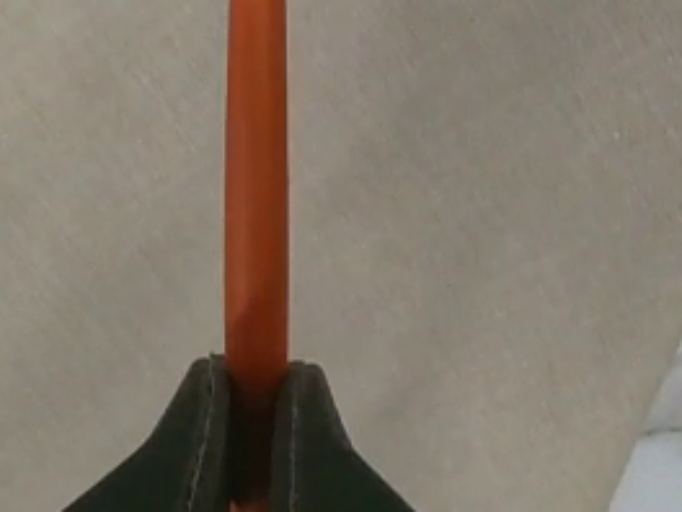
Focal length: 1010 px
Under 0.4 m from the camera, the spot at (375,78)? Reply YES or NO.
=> YES.
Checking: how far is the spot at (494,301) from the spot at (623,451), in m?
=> 0.046 m.
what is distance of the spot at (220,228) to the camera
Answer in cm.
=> 20.8 cm.
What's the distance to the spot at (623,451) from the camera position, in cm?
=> 21.7 cm.
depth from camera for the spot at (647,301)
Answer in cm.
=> 20.1 cm.
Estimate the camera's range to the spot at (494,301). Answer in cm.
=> 20.4 cm.
